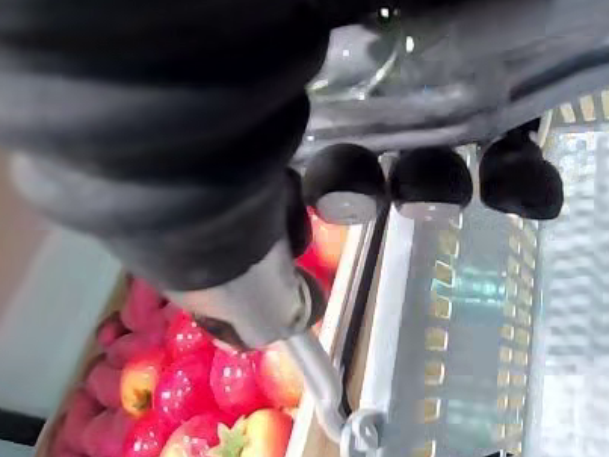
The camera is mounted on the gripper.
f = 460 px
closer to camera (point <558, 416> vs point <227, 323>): point <227, 323>
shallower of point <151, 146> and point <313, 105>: point <151, 146>
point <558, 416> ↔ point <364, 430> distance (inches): 7.2
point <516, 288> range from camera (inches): 10.1
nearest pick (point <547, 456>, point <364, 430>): point <364, 430>
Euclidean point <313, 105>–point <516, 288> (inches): 8.4
